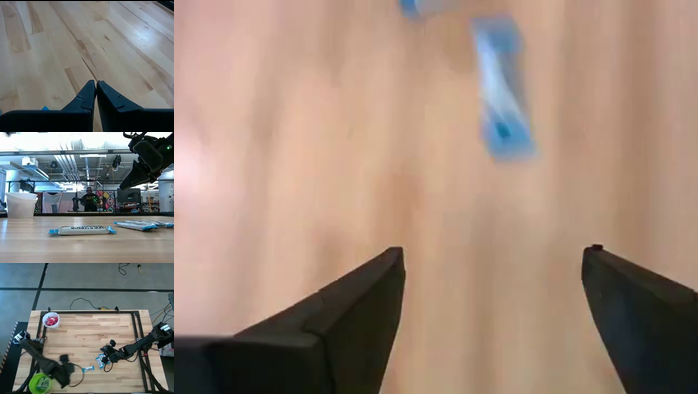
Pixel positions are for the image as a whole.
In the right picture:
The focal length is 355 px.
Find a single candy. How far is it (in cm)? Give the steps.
Location: (499, 93)
Endpoints: (480, 91), (521, 85)
Span in pixels = √((521 - 480)² + (91 - 85)²) = 41 px
Actual span ≈ 3.0 cm
Depth = focal length × actual span / span in pixels = 355 × 3.0 / 41 = 26.0 cm
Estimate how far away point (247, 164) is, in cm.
27.5
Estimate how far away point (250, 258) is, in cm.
27.1
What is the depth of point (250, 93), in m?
0.277
